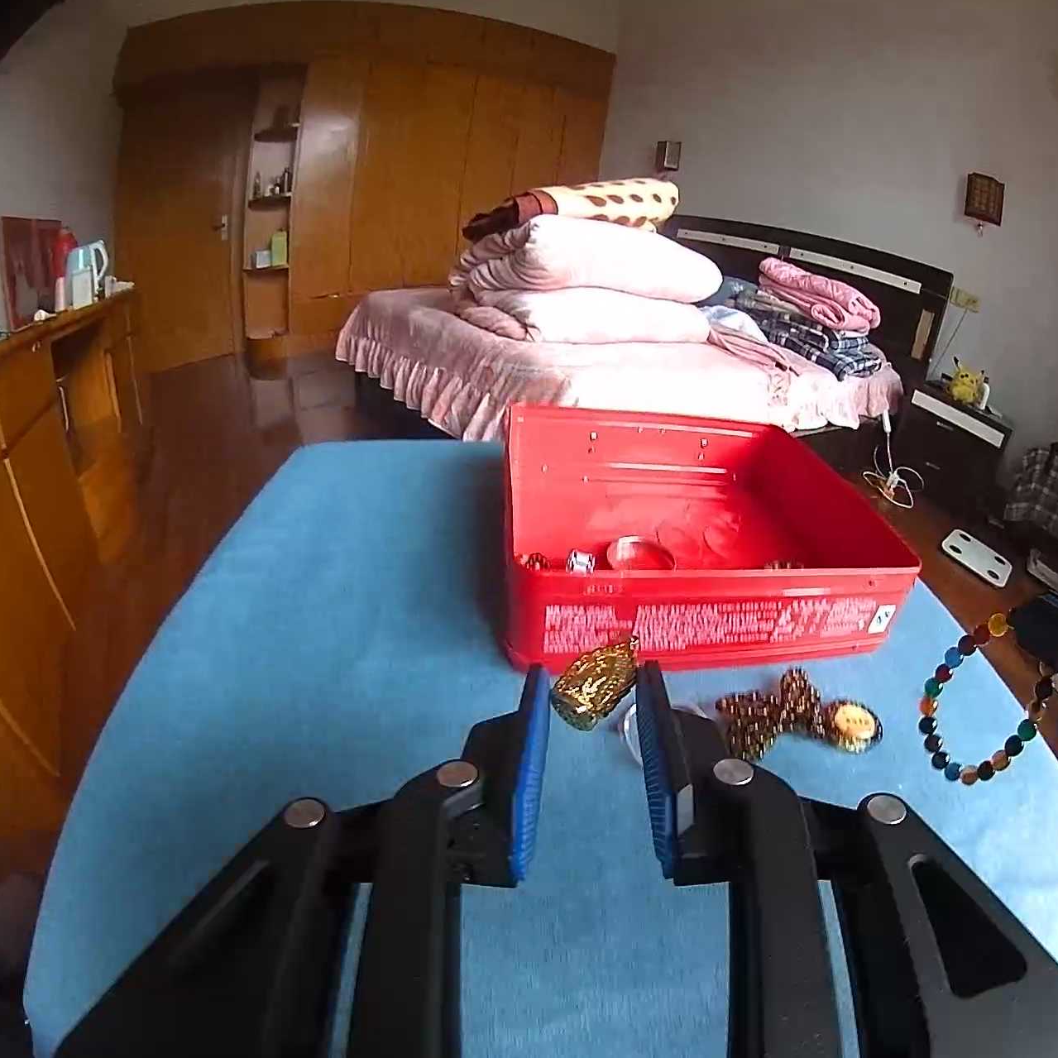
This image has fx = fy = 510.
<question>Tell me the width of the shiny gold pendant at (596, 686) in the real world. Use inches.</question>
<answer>0.6 in</answer>
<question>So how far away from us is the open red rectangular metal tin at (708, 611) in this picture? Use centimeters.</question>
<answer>24.9 cm</answer>
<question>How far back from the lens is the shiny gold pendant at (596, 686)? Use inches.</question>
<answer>4.9 in</answer>
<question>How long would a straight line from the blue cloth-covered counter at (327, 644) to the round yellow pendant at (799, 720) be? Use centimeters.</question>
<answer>25.8 cm</answer>
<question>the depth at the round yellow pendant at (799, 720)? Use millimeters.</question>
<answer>238 mm</answer>
